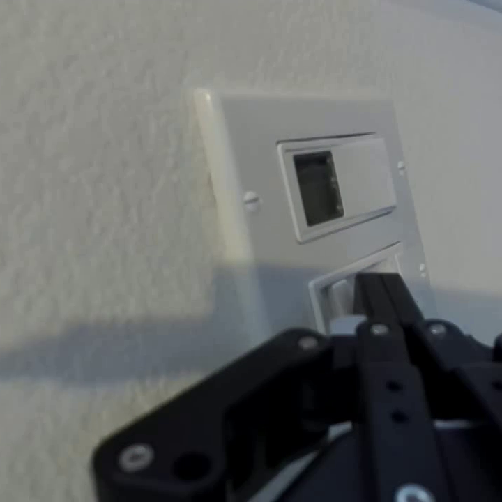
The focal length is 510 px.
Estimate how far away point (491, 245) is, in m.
0.32
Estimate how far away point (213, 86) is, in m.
0.15
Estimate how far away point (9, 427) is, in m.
0.10
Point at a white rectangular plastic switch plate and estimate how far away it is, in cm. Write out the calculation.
Position in the image: (294, 260)
Endpoints: (295, 96), (330, 319)
Span in pixels = sqrt((330 - 295)**2 + (319 - 96)**2) = 226 px
Real span ~ 7.5 cm
Depth = focal length * real span / span in pixels = 510 * 7.5 / 226 = 16.9 cm
